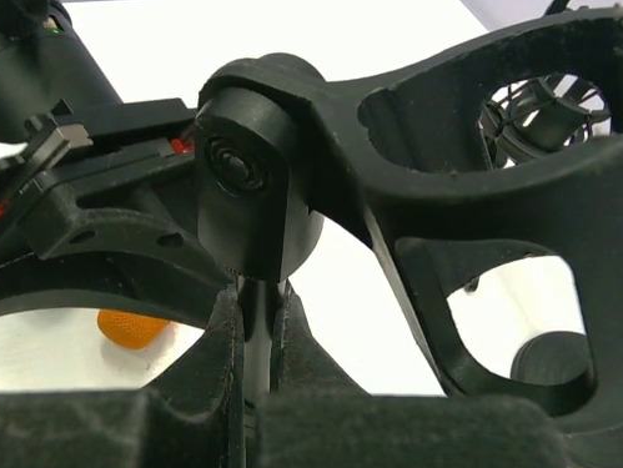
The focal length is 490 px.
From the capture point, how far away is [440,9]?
709mm

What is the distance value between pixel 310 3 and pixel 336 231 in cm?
37.2

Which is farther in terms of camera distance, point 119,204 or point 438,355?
point 119,204

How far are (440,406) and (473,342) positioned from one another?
397 mm

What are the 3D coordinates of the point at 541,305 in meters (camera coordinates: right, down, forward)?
(0.202, 0.063, 0.440)

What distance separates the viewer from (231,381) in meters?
0.084

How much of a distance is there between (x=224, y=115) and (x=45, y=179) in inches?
2.92

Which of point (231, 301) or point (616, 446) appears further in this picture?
point (616, 446)

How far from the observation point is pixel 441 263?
0.081m

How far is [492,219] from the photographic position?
0.214ft

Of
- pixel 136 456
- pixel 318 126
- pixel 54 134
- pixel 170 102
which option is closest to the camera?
pixel 136 456

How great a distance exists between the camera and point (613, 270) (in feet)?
0.221

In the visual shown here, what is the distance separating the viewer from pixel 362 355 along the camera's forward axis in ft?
1.239

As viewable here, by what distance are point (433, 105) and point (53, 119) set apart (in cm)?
10.0

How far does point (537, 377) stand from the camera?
380 millimetres

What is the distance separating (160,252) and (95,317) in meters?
0.220

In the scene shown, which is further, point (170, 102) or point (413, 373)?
point (413, 373)

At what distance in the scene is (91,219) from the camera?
0.430 feet

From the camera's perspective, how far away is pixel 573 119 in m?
0.281

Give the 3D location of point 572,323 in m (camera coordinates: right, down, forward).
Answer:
(0.227, 0.079, 0.435)

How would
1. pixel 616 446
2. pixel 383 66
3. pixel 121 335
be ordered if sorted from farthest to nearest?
pixel 383 66
pixel 616 446
pixel 121 335

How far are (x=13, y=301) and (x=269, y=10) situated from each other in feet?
1.847

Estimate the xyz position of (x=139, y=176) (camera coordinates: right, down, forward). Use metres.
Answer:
(-0.054, -0.018, 0.151)
